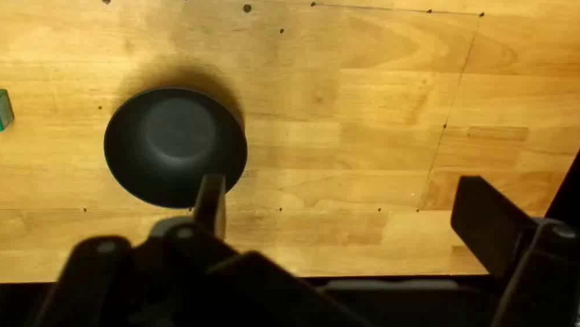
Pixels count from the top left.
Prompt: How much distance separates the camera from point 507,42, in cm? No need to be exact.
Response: Roughly 51 centimeters.

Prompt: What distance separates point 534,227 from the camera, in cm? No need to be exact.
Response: Roughly 13 centimeters.

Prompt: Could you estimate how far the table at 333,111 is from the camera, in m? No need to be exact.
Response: Roughly 0.53 meters.

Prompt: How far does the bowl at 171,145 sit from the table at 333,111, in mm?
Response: Roughly 204 millimeters.

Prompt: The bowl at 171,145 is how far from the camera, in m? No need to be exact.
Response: Roughly 0.51 meters.

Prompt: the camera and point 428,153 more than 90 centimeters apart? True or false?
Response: False.

